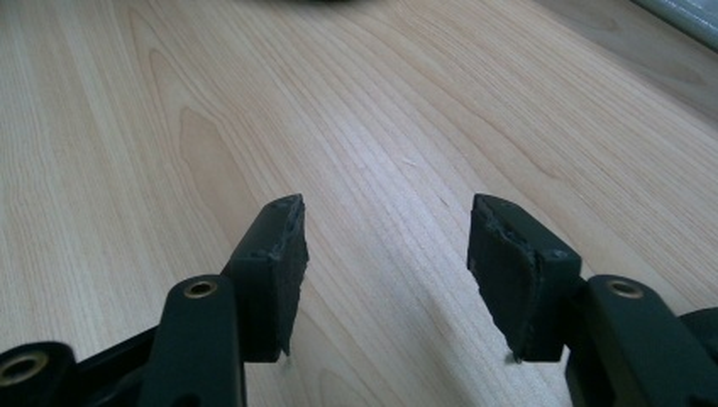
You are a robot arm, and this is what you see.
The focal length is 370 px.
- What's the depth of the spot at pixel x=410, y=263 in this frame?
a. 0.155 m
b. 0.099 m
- a. 0.155 m
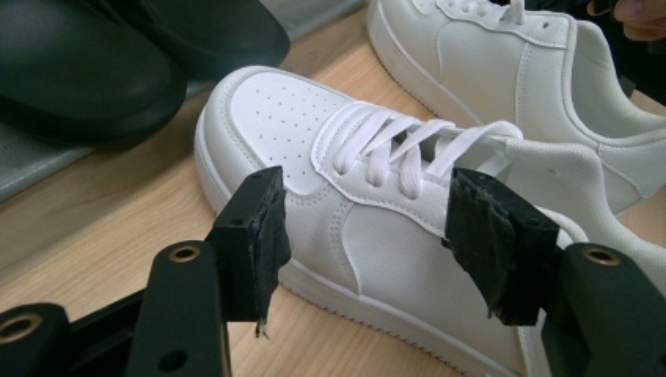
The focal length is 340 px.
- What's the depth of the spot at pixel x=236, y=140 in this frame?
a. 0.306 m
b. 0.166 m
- b. 0.166 m
